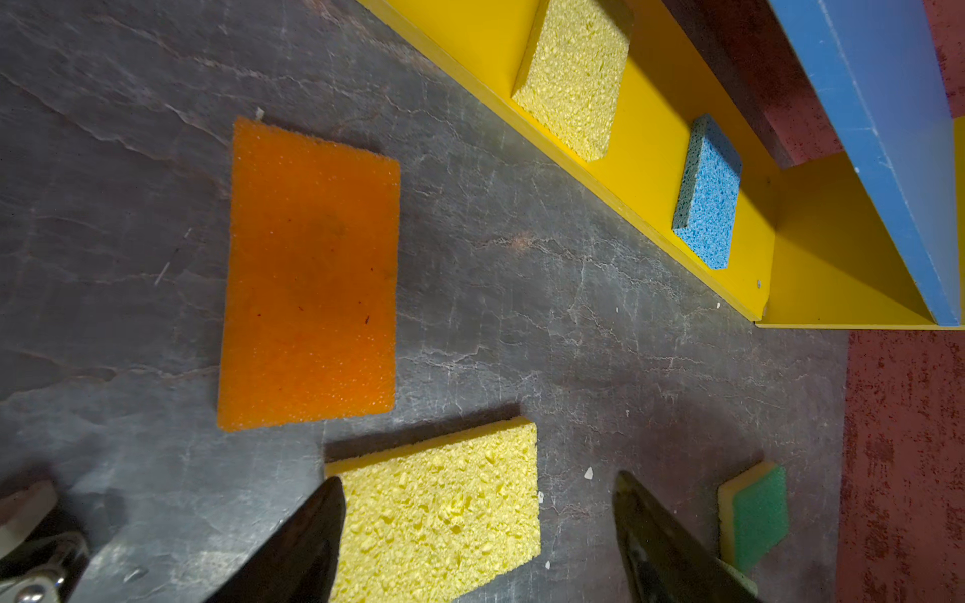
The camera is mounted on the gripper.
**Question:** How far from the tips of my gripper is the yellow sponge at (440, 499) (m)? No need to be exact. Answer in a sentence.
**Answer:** I estimate 0.10 meters.

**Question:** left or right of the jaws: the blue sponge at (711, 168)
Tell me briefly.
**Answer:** Right!

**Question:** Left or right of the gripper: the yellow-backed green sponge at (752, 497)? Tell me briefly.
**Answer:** Right, that's it.

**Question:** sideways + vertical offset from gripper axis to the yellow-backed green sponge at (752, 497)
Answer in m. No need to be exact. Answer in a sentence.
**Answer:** The sideways and vertical offset from the gripper's axis to the yellow-backed green sponge at (752, 497) is 0.28 meters to the right and 0.24 meters down.

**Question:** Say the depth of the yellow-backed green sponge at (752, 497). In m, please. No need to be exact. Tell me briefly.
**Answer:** Maybe 0.35 meters.

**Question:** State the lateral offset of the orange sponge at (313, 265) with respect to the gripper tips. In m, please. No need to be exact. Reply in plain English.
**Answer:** 0.07 meters to the left to line up with the orange sponge at (313, 265).

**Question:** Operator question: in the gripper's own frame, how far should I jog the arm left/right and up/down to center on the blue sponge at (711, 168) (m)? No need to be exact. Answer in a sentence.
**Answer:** The in-plane displacement from the gripper axis to the blue sponge at (711, 168) amounts to 0.22 meters to the right and 0.05 meters up.

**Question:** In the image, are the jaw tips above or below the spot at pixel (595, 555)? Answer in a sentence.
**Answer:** In the image, the jaw tips are above the spot at pixel (595, 555).

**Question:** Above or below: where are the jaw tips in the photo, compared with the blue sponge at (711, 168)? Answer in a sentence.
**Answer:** In the photo, the jaw tips are below the blue sponge at (711, 168).

